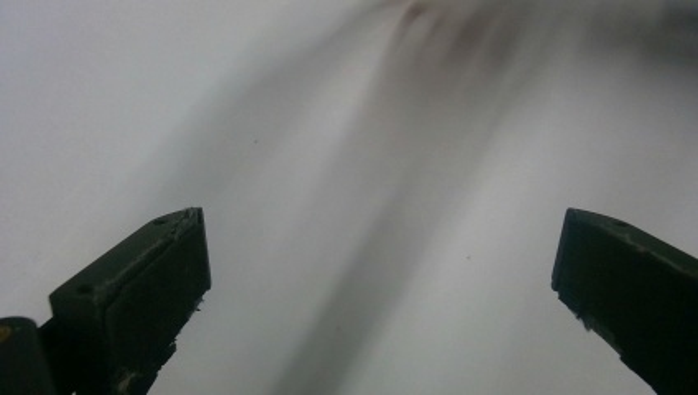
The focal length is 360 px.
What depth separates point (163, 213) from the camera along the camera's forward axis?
178mm

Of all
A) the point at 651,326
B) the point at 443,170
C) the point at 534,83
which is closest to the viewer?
the point at 651,326

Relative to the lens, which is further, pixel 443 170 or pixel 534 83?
pixel 534 83

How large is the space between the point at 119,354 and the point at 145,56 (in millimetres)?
199

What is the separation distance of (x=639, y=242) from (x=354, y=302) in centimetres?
12.3

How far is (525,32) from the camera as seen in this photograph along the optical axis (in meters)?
0.226

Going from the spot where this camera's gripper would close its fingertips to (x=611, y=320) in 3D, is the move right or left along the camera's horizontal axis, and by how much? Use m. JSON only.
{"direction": "right", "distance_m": 0.044}

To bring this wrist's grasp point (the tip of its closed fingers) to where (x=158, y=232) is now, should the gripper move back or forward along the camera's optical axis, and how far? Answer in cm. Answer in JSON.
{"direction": "back", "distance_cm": 4.0}

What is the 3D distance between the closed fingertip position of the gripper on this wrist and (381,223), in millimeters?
71

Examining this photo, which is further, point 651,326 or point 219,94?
point 219,94

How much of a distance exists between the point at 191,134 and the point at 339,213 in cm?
9.1

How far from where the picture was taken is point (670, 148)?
0.207 m

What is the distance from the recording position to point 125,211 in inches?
6.97

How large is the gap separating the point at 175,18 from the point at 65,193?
11.8cm

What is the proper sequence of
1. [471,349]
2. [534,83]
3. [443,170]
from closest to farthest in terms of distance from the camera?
1. [471,349]
2. [443,170]
3. [534,83]

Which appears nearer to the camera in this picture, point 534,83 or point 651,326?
point 651,326

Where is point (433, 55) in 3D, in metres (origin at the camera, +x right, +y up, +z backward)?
(0.052, 0.087, -0.217)

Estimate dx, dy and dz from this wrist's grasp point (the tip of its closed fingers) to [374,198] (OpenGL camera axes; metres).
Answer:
(0.004, 0.007, -0.074)

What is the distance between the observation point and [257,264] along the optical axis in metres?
0.174

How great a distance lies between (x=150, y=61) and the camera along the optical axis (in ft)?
0.668

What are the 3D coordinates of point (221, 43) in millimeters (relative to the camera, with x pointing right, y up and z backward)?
(-75, 91, -210)

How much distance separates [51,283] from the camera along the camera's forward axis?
165 millimetres

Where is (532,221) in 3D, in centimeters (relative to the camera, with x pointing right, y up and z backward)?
(9.8, -1.3, -19.0)

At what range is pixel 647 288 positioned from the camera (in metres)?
0.065

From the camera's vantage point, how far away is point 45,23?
0.207m

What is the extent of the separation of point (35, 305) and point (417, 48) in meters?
0.239

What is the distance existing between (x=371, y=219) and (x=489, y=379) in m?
0.093
